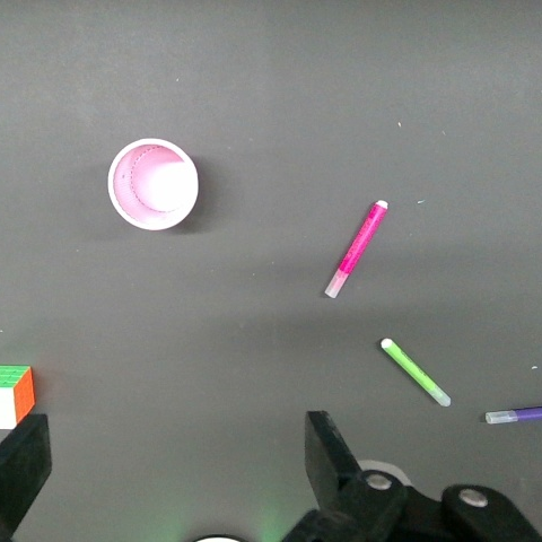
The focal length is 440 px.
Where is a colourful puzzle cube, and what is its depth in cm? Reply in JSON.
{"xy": [1, 395], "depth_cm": 54.8}
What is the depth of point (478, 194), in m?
0.527
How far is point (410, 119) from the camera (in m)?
0.506
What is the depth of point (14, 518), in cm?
12.2
